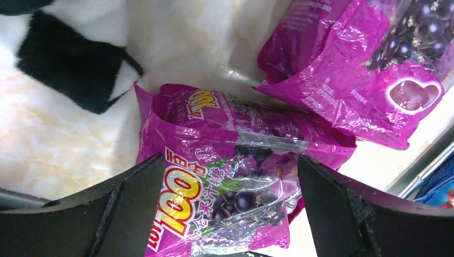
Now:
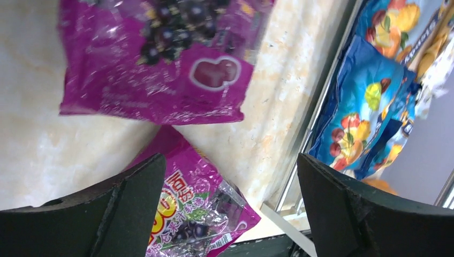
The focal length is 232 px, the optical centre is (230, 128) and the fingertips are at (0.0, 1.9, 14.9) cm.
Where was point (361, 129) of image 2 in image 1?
out of view
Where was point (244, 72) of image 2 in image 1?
[435, 102]
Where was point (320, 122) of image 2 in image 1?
[440, 175]
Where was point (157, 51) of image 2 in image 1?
[380, 57]
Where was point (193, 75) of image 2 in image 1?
[390, 91]
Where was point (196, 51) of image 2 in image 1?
[407, 68]
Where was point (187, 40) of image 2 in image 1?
[405, 55]
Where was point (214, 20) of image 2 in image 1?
[447, 42]
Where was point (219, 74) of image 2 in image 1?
[418, 98]
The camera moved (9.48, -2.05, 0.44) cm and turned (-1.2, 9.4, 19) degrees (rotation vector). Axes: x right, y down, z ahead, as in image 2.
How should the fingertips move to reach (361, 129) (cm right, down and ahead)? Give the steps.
In image 1: out of view, so can't triangulate
Depth by eye ≈ 33.8 cm
Right of the camera = (x − centre x) × depth / focal length = (361 − 230) × 33.8 / 232 = 19.1 cm
Down from the camera = (y − centre y) × depth / focal length = (129 − 128) × 33.8 / 232 = 0.1 cm
Offset = (right, down, depth) − fingertips = (19.1, 0.1, 33.8) − (0.0, 1.9, 14.9) = (19.1, -1.8, 18.9) cm
If I closed now, would that point be between the fingertips? no
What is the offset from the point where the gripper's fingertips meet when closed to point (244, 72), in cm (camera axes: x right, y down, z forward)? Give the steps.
In image 1: (435, 102)
Lens distortion: small
Corrected for the turn = (435, 102) rotated by (1.2, -9.4, -19) degrees = (359, 48)
Shift in x = 359 − 244 = 115 px
Pixels from centre = 359 − 230 = 129 px
Depth = (focal length × move right − pixels from centre × move ahead) / shift = (232 × 9.48 − 129 × 0.44) / 115 = (2199.36 − 56.76) / 115 = 2142.6 / 115 = 18.6 cm
Right of the camera = (x − centre x) × depth / focal length = (244 − 230) × 18.6 / 232 = 1.1 cm
Down from the camera = (y − centre y) × depth / focal length = (72 − 128) × 18.6 / 232 = -4.5 cm
Offset = (right, down, depth) − fingertips = (1.1, -4.5, 18.6) − (0.0, 1.9, 14.9) = (1.1, -6.4, 3.7) cm
If I closed now, would that point be between the fingertips? no
